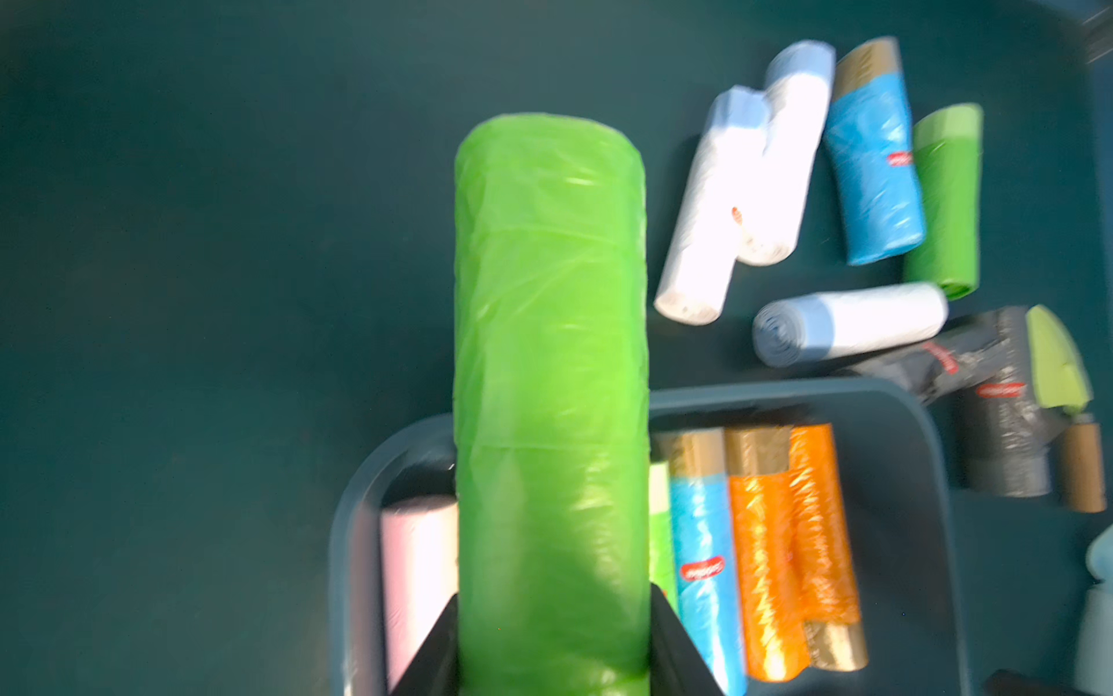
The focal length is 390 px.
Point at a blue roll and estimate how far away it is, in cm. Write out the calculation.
Pixel: (867, 136)
Edge pixels: (852, 51), (892, 255)
Size in the image = √((892 − 852)² + (255 − 51)²) = 208 px
True size ≈ 14.9 cm
Depth = focal length × true size / size in the image = 390 × 14.9 / 208 = 27.9 cm
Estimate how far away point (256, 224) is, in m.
0.219
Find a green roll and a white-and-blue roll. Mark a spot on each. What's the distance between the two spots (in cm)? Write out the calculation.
Green roll: at (550, 390), depth ≈ 7.5 cm
White-and-blue roll: at (825, 325), depth ≈ 26.6 cm
Difference in the image plane ≈ 19.1 cm
Depth difference = 26.6 − 7.5 = 19.1 cm
Straight-line distance = √(difference in the image plane² + depth difference²) = √(19.1² + 19.1²) = 27.0 cm
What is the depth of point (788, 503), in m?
0.248
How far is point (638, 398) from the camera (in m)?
0.082
